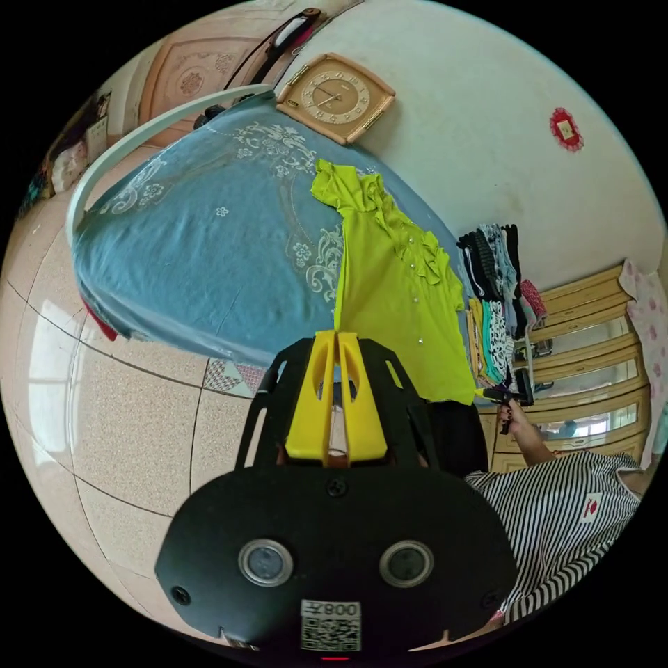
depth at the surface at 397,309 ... 490 millimeters
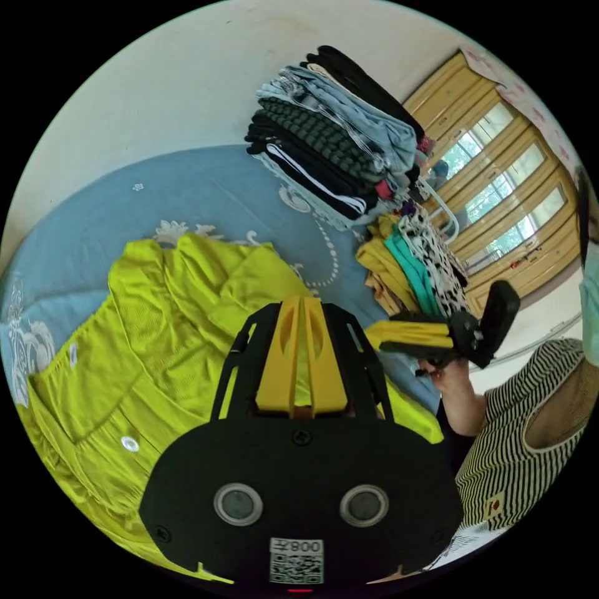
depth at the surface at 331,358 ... 79 millimeters
